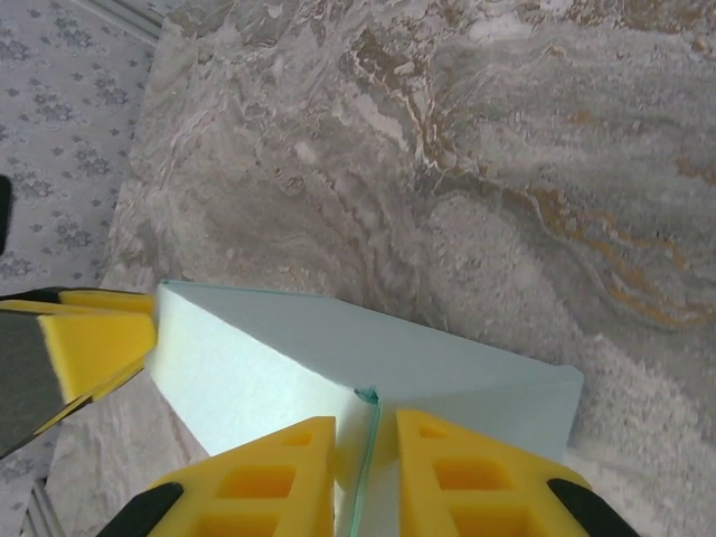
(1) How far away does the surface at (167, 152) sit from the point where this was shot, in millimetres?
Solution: Approximately 536 millimetres.
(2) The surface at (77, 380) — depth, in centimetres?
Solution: 16.7 centimetres or so.
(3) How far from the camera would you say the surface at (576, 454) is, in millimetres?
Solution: Somewhere near 167 millimetres.
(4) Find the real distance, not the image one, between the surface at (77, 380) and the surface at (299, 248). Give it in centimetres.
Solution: Close to 17.1 centimetres.
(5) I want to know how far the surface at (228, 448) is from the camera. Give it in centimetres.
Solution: That's 13.2 centimetres.
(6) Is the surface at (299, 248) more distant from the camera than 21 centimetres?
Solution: Yes
